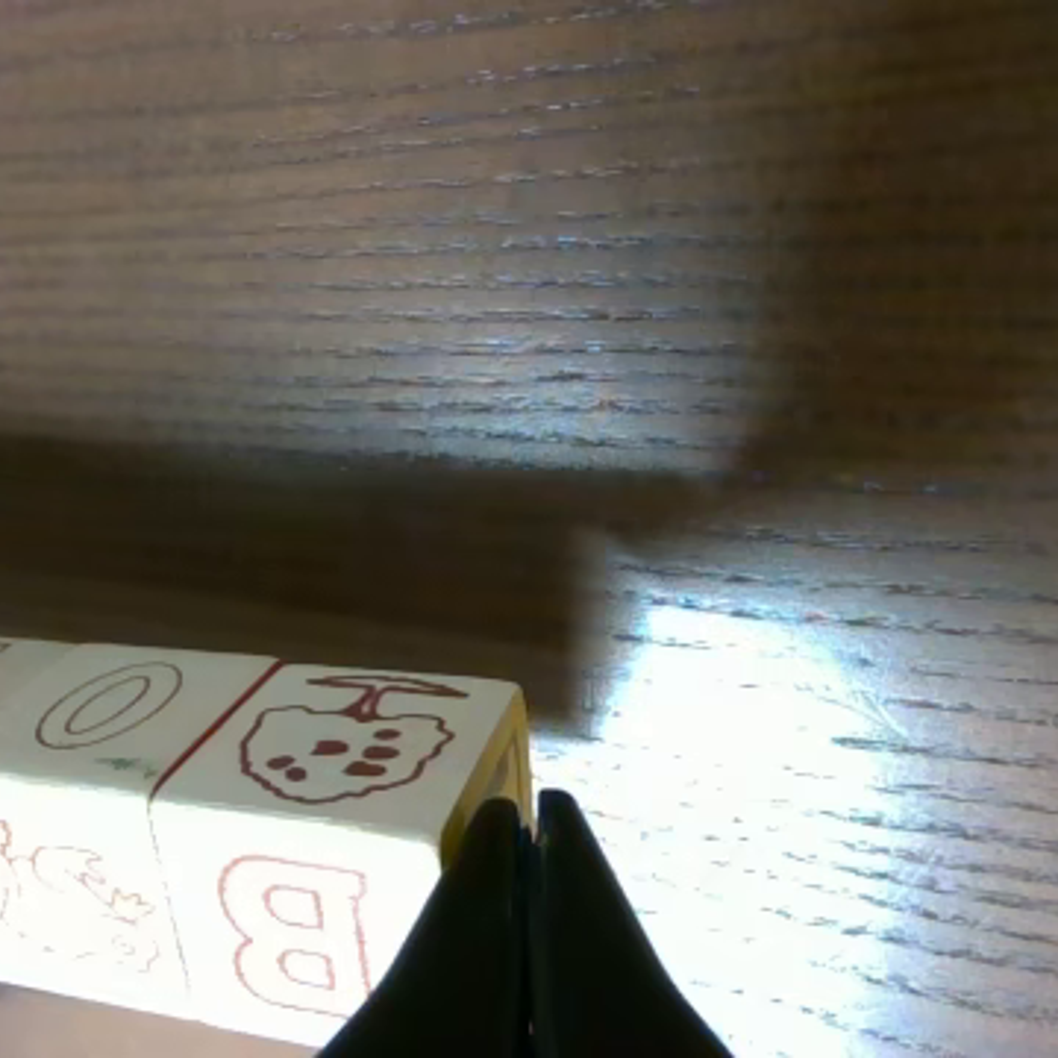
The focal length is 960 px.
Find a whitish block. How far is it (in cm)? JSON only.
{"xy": [36, 783], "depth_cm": 9.6}
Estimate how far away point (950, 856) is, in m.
0.117
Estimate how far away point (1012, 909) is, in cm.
11.7
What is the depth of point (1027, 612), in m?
0.104
